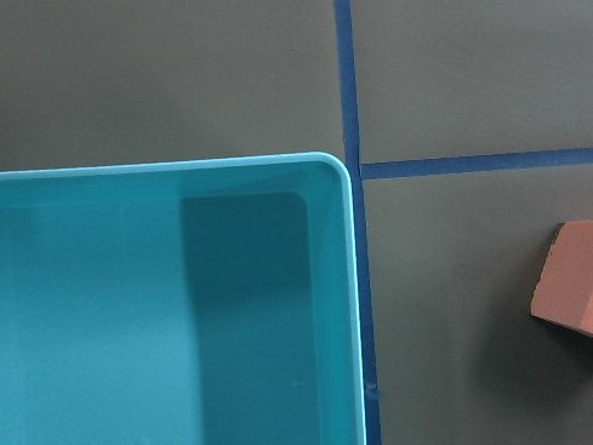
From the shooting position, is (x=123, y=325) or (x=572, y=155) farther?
(x=572, y=155)

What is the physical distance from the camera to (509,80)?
0.361 meters

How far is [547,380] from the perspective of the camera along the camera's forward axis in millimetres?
362

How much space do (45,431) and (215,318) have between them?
12.6 centimetres

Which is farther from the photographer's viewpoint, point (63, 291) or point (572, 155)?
point (572, 155)

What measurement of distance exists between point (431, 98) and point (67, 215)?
9.31 inches

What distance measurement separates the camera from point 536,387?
361 millimetres

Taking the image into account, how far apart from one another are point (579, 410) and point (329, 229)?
0.688ft

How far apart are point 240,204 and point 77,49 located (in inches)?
5.49

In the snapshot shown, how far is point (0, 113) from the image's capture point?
339mm

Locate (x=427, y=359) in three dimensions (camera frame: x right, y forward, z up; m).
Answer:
(0.082, 0.357, -0.086)

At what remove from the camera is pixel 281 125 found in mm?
351

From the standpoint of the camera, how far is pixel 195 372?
0.345 metres

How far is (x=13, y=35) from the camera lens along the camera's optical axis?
1.116 ft

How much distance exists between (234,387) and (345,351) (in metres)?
0.106

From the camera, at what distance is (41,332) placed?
0.338 meters

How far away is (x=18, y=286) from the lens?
1.107ft

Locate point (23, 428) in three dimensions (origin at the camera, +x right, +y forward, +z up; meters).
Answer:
(-0.168, 0.337, -0.127)

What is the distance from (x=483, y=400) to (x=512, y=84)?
0.199 meters

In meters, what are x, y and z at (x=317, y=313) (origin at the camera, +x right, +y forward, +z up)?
(0.013, 0.349, -0.056)

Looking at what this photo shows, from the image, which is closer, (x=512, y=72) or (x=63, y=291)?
(x=63, y=291)
